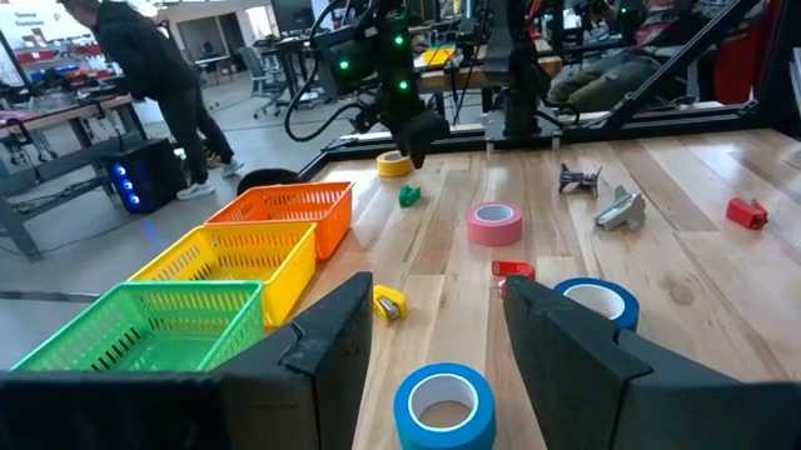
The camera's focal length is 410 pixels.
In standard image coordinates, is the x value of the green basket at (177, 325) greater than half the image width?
no
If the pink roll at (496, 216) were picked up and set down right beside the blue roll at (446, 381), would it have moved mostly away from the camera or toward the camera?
toward the camera
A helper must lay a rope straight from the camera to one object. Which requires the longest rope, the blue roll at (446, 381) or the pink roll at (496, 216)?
the pink roll
